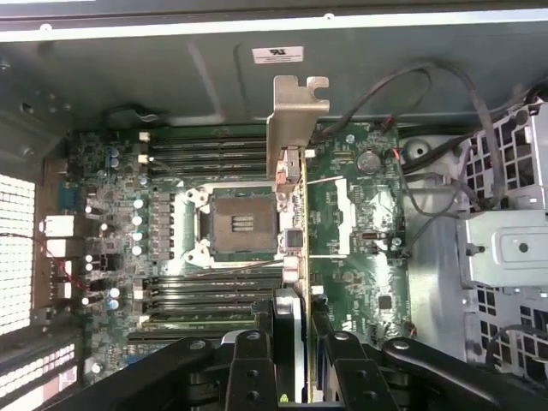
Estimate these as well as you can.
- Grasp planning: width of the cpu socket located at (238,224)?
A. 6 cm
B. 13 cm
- A. 6 cm
